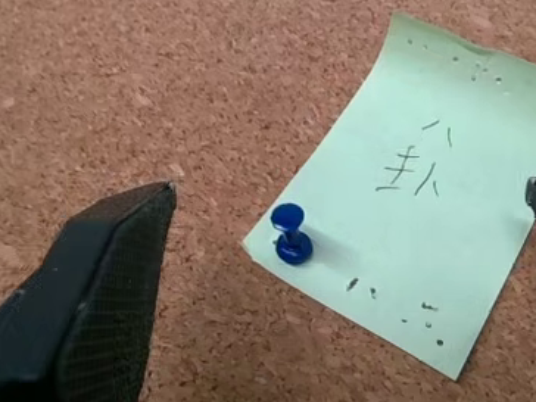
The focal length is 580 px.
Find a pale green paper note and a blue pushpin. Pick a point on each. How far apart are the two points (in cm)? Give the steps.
Pale green paper note: pixel (430, 242), depth ≈ 12.3 cm
Blue pushpin: pixel (293, 246), depth ≈ 12.0 cm
Offset in the image plane ≈ 2.9 cm
Depth offset = 12.3 − 12.0 = 0.3 cm
Distance = √(offset in the image plane² + depth offset²) = √(2.9² + 0.3²) = 2.9 cm
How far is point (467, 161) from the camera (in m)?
0.135
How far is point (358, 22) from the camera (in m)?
0.165
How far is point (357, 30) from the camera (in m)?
0.163
